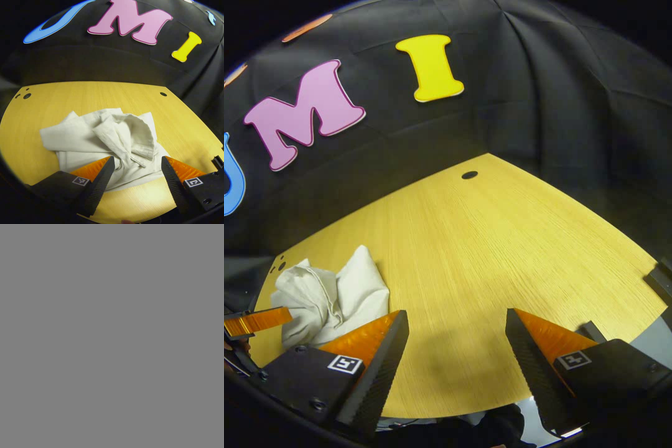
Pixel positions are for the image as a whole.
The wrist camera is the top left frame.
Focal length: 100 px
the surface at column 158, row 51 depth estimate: 39 cm
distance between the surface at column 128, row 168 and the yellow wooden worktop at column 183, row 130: 33 cm
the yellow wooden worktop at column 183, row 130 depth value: 36 cm
